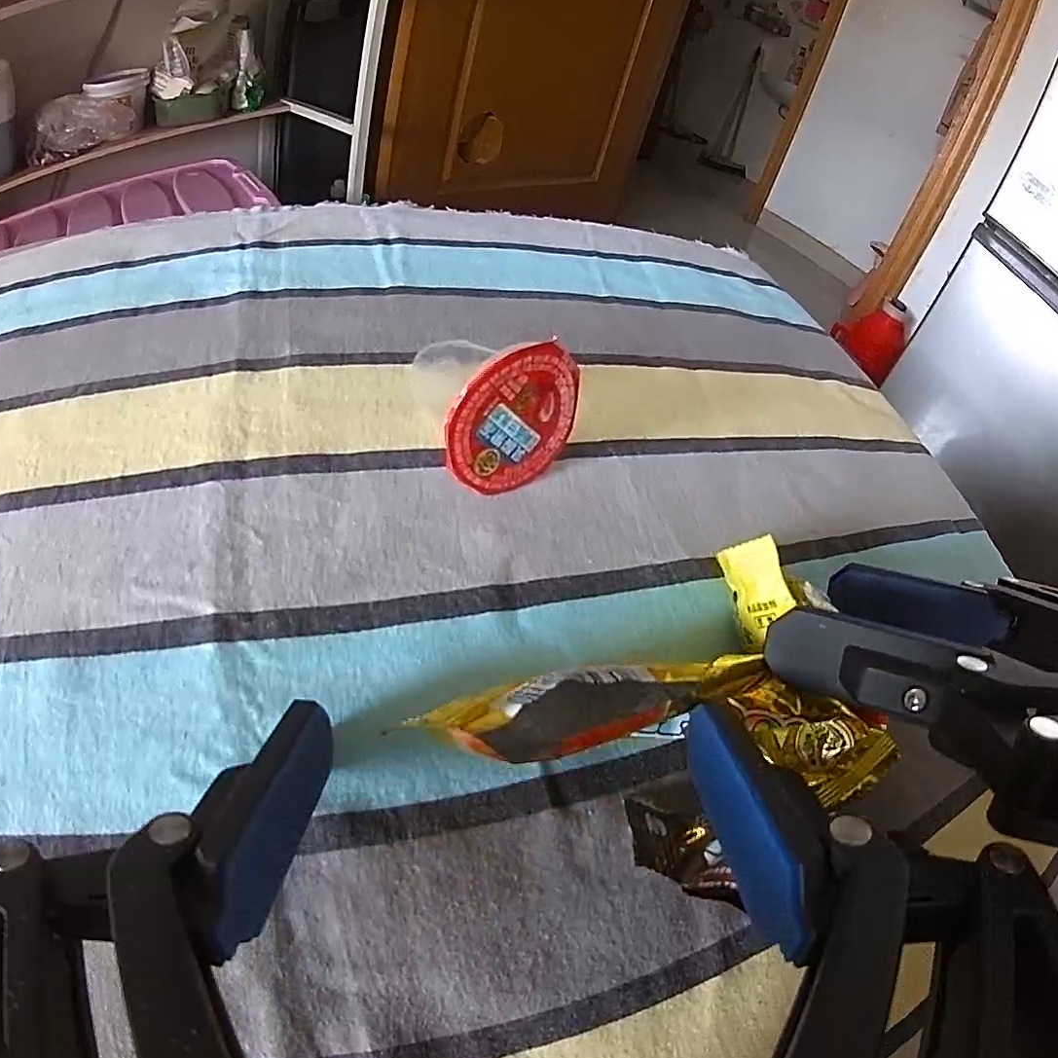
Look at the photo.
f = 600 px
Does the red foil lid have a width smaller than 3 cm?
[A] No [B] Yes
A
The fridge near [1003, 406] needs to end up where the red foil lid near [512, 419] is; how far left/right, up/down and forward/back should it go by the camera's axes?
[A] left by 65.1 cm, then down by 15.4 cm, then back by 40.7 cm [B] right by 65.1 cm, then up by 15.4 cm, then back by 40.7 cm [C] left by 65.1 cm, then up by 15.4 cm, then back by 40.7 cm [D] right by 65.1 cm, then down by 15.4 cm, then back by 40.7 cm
A
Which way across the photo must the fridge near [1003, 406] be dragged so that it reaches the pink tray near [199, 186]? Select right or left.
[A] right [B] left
B
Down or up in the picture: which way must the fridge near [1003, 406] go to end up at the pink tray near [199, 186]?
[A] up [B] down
A
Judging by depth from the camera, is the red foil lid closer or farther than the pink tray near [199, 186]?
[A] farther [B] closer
B
